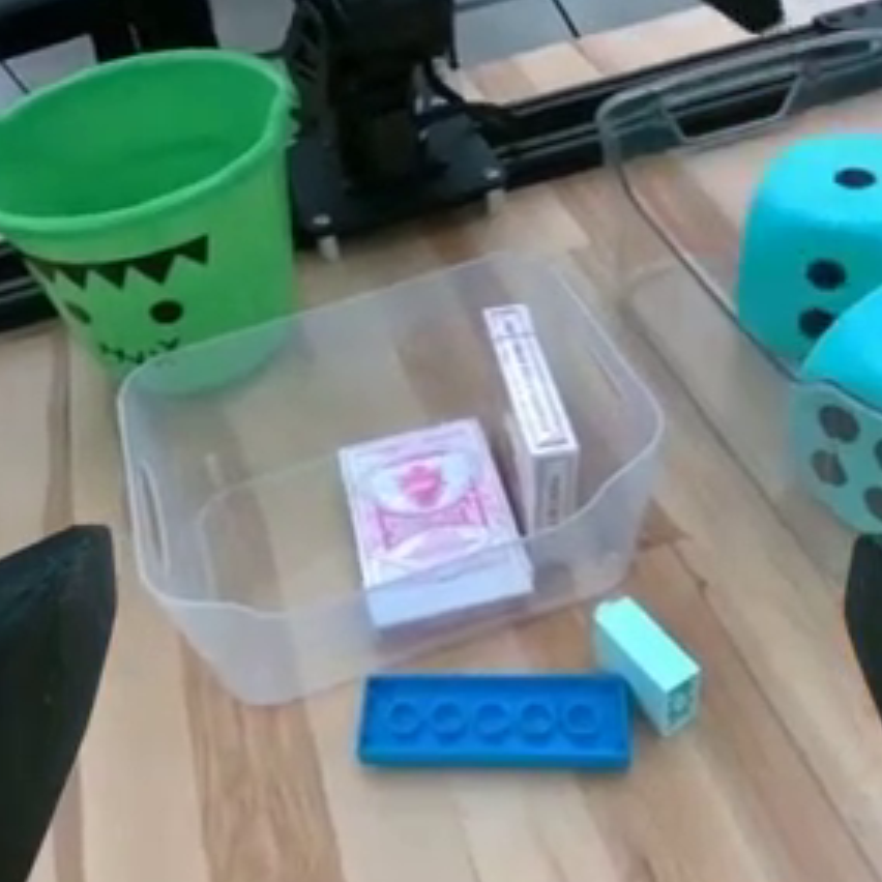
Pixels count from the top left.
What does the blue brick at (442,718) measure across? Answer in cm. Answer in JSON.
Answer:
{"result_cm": 3.4}
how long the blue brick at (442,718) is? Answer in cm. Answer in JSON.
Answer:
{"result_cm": 9.8}
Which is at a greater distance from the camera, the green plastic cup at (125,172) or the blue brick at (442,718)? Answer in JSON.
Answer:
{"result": "green plastic cup"}
